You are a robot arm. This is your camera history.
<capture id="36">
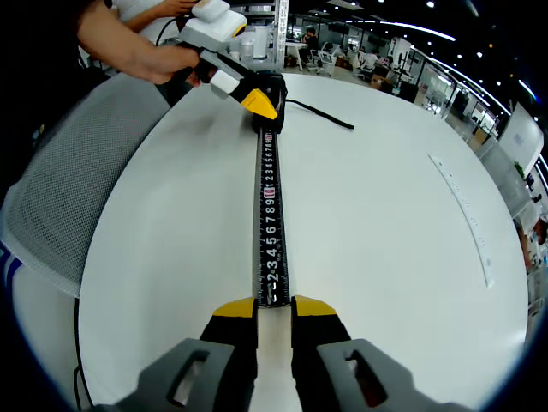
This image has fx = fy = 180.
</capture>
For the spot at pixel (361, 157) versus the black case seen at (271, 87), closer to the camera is the black case seen at (271, 87).
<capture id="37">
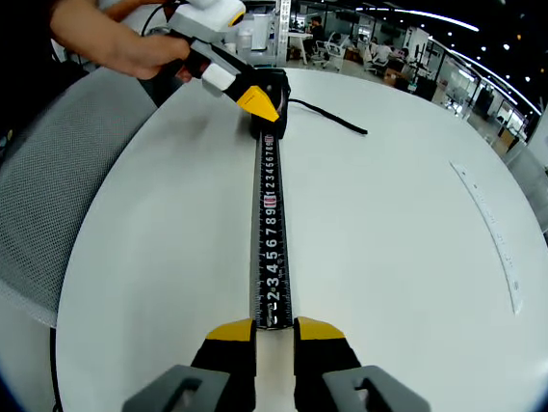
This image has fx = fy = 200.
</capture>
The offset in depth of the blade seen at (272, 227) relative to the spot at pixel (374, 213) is -0.035 meters.
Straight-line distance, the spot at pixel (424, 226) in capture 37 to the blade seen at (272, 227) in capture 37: 0.171 meters.
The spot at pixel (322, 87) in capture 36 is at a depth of 0.418 meters.
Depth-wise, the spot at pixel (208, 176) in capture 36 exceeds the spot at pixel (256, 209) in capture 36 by 0.034 meters.
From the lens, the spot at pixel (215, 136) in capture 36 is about 0.249 meters away.
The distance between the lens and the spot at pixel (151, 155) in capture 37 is 0.239 meters.
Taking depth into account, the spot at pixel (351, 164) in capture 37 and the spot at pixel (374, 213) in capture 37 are 0.074 meters apart.
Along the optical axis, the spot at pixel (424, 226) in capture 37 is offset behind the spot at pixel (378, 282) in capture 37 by 0.037 meters.
